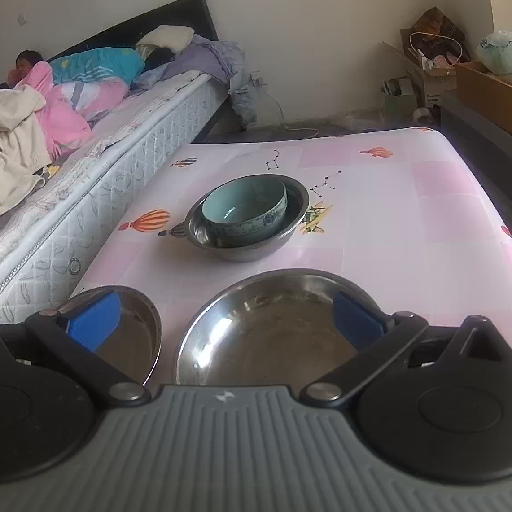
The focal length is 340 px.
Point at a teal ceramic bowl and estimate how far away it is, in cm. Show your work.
Pixel: (246, 203)
Endpoints: (206, 222), (287, 199)
Apparent size = sqrt((287 - 206)**2 + (222 - 199)**2) = 84 px
Physical size ~ 11.5 cm
Distance from the camera = focal length * physical size / apparent size = 340 * 11.5 / 84 = 46.5 cm
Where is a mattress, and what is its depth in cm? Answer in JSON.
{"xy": [27, 267], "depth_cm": 65.8}
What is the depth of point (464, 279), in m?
0.291
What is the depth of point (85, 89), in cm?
118.9
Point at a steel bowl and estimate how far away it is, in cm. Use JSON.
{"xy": [199, 233], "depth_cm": 43.9}
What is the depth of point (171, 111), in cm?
127.0
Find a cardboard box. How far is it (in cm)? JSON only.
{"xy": [498, 101], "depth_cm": 58.9}
